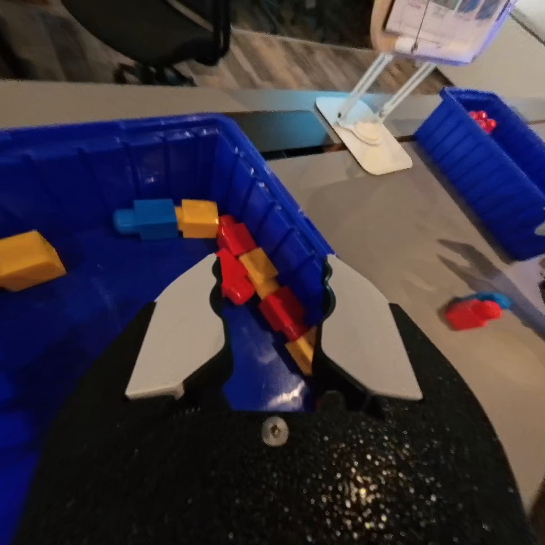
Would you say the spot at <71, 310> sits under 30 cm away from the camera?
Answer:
Yes.
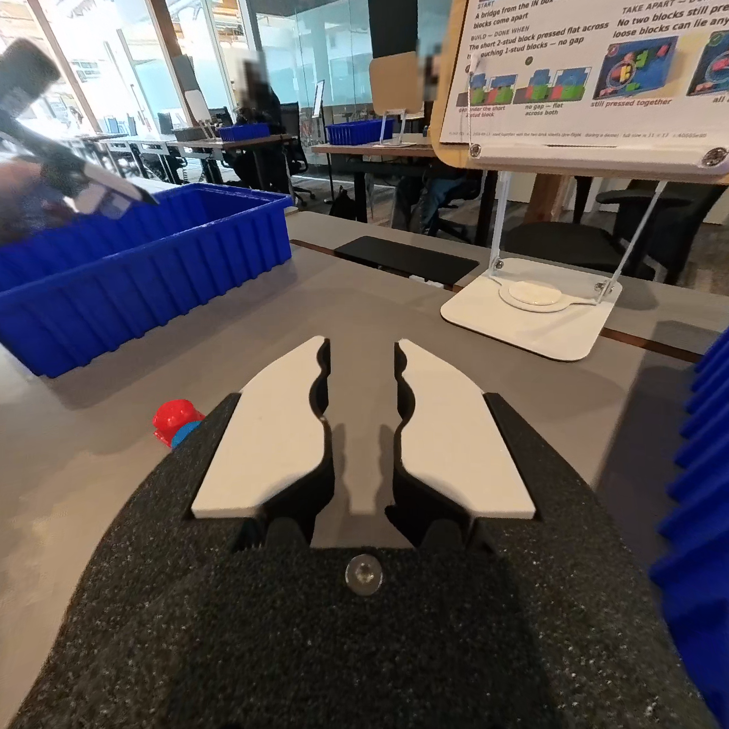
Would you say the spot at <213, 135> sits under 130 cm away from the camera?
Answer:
No.
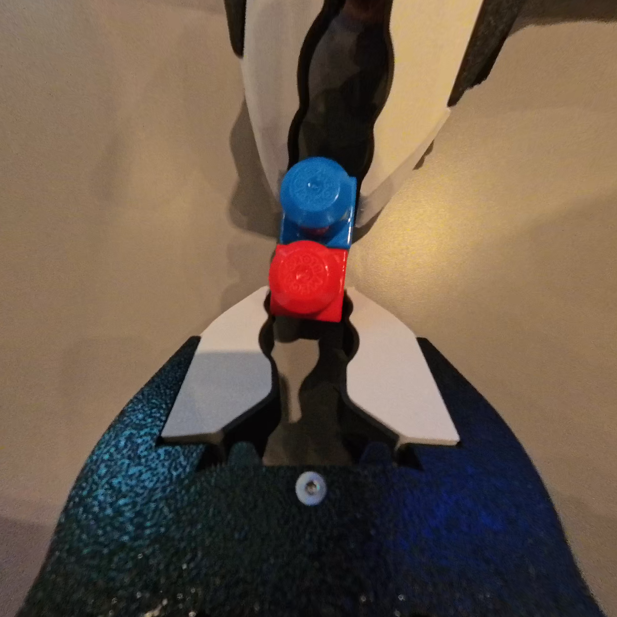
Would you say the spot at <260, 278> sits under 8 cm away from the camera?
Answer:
No.
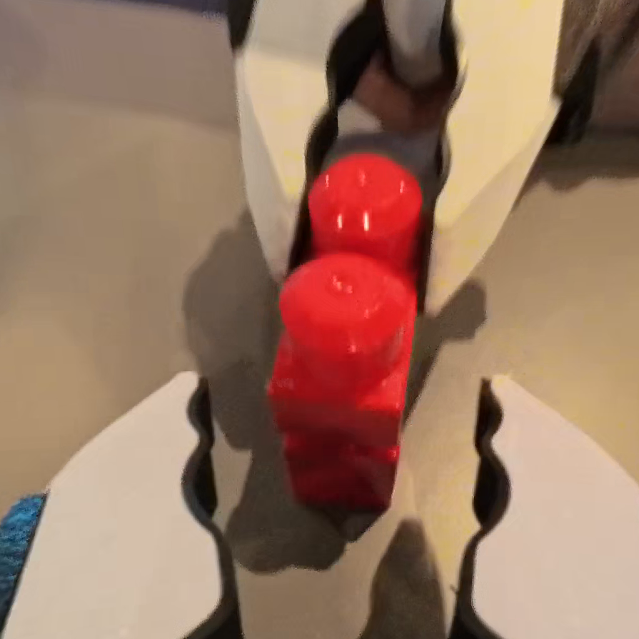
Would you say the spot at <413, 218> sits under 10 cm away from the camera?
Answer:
No.
